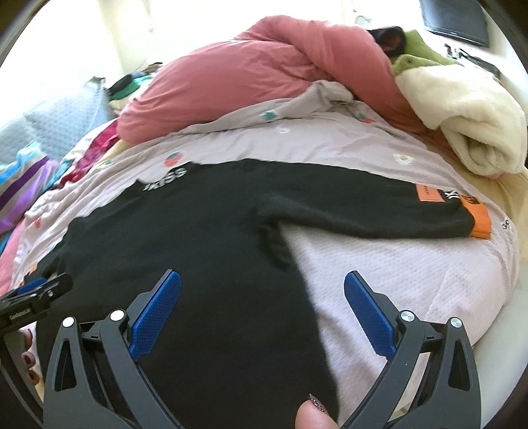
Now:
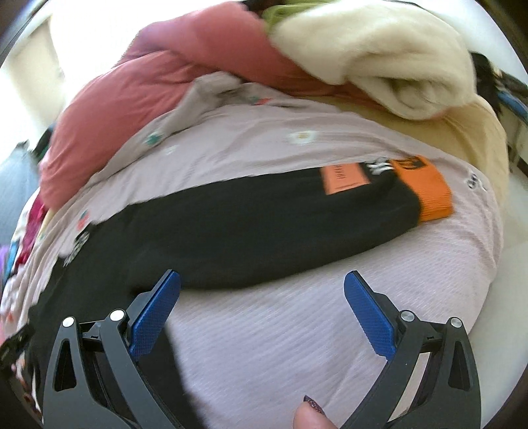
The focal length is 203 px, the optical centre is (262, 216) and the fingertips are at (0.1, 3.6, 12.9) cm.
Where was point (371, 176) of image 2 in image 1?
[445, 199]
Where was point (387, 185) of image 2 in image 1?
[455, 207]
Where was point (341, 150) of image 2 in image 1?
[428, 177]
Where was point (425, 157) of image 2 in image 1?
[479, 200]
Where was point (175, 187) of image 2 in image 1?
[300, 160]
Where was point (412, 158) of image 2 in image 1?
[471, 197]
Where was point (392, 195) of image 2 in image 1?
[457, 213]
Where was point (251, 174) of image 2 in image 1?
[368, 171]
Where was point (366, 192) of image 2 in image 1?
[441, 206]
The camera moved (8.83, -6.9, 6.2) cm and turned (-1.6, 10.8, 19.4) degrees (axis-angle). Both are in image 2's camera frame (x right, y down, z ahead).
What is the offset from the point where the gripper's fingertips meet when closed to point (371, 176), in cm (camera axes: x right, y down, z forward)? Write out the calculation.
In image 1: (445, 199)
Lens distortion: too large to triangulate
Depth ~ 17.6 cm
Right of the camera ~ 10.7 cm
Down from the camera ~ -3.9 cm
Offset = (right, down, depth) - fingertips = (10.7, -3.9, 17.6) - (0.1, 3.6, 12.9) = (10.6, -7.5, 4.7) cm
Between the fingers? no
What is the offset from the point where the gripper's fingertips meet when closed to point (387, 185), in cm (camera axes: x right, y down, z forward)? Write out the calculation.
In image 1: (455, 207)
Lens distortion: too large to triangulate
Depth ~ 15.3 cm
Right of the camera ~ 11.1 cm
Down from the camera ~ -2.7 cm
Offset = (right, down, depth) - fingertips = (11.1, -2.7, 15.3) - (0.1, 3.6, 12.9) = (11.0, -6.3, 2.4) cm
Between the fingers? no
